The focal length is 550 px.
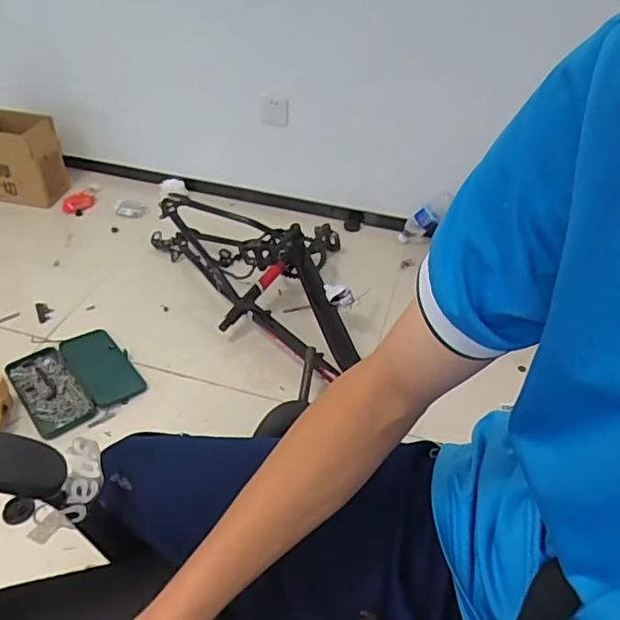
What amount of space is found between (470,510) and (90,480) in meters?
0.329

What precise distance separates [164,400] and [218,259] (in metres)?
0.554

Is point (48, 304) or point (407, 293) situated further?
point (407, 293)

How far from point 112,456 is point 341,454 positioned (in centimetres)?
25.8

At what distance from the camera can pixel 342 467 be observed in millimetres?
420

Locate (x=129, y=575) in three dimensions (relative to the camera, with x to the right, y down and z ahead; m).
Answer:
(-0.171, 0.253, 0.521)

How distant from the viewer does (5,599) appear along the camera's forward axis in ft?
1.655

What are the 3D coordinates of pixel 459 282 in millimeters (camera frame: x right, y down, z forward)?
(94, -17, 342)

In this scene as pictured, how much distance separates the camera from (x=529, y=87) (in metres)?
2.093

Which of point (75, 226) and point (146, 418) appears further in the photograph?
point (75, 226)

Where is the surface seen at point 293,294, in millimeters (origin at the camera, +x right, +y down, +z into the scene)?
(-47, -44, 1600)

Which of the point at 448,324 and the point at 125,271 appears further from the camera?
the point at 125,271

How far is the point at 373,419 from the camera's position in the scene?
42.3 cm

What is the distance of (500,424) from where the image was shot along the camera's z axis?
1.730ft

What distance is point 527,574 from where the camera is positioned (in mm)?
406

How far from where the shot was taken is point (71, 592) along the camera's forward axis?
511 millimetres

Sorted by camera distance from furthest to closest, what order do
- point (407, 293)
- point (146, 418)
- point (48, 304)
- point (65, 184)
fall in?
point (65, 184) → point (407, 293) → point (48, 304) → point (146, 418)

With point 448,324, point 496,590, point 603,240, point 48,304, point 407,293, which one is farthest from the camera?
point 407,293

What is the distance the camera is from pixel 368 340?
4.841 feet

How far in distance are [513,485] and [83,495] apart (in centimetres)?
36.2

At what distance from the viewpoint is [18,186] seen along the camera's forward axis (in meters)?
1.718

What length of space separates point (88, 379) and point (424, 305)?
41.24 inches

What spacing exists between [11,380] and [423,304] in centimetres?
115.4
